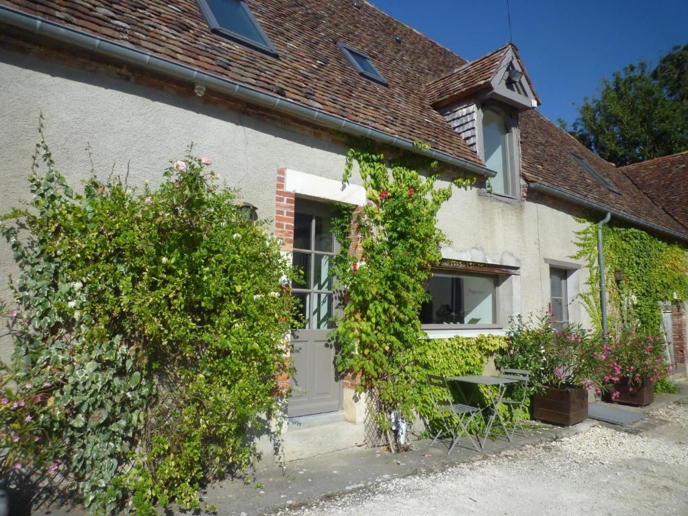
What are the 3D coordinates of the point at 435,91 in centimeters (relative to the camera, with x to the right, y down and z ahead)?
(151, -273, 784)

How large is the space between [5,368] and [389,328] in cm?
344

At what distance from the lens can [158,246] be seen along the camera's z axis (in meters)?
3.58

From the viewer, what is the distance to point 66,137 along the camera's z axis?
144 inches

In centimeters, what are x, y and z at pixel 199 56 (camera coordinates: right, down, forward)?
(-138, -193, 458)

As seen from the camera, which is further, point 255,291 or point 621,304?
point 621,304

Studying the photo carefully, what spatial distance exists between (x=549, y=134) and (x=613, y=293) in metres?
4.18

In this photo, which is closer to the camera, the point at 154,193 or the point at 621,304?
the point at 154,193

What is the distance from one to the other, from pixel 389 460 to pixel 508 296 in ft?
11.1

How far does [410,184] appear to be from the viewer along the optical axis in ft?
19.2

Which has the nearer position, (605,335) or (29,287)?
(29,287)

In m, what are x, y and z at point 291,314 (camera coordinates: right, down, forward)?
(-0.47, 0.51, 4.34)

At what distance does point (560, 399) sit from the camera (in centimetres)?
658

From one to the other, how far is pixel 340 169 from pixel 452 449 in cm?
333

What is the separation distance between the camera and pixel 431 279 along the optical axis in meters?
6.37

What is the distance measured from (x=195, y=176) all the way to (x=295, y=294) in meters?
1.79

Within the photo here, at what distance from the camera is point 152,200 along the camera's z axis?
368cm

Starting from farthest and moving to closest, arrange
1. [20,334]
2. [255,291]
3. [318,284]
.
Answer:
[318,284] > [255,291] > [20,334]

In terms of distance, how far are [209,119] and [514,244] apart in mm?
4899

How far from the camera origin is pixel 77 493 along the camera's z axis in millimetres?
3400

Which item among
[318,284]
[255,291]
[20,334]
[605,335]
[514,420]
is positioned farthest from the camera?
[605,335]

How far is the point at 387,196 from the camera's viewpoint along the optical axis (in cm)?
561

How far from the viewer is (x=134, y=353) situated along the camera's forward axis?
3.53 meters
